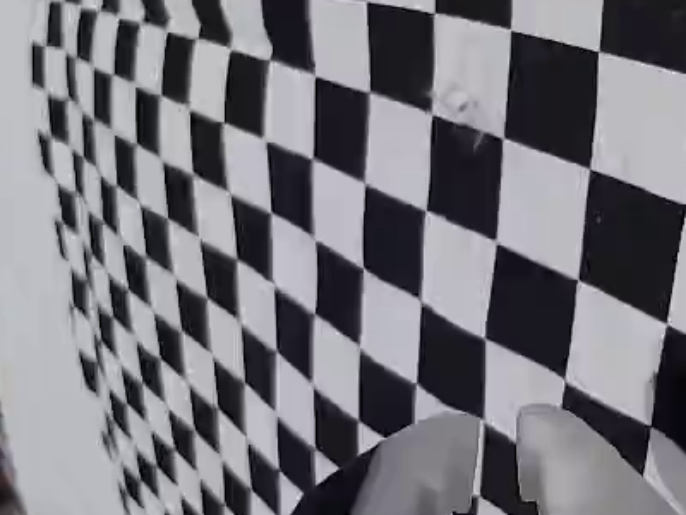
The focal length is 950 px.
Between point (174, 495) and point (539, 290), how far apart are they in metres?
0.248

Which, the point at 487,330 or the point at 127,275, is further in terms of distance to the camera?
the point at 127,275

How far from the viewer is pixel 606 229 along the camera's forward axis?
153 millimetres

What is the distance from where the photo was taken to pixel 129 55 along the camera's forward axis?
0.301m

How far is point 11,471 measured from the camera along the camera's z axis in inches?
28.39

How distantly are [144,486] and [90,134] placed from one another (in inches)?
6.30

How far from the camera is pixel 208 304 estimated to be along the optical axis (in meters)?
0.292

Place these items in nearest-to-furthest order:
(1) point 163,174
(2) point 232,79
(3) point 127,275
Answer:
(2) point 232,79 < (1) point 163,174 < (3) point 127,275

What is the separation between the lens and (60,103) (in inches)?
14.68

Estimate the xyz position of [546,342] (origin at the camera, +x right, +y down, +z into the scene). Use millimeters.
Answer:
(37, 16, 171)

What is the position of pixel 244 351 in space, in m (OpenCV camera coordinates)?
(-0.030, 0.028, 0.278)

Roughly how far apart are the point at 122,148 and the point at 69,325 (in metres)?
0.147

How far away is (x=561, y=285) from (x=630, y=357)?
0.018 m

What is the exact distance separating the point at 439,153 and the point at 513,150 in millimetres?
21

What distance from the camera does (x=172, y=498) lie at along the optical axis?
1.236 feet

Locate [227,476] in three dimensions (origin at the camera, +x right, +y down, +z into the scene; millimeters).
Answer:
(-41, 75, 317)

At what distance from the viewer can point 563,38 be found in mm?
150

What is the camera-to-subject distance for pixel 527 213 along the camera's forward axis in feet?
0.549

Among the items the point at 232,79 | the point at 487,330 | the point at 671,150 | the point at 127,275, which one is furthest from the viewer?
the point at 127,275

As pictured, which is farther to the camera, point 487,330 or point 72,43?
point 72,43

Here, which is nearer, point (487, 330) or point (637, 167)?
point (637, 167)

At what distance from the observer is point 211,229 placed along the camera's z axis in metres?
0.274

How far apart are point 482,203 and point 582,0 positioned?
0.046 metres
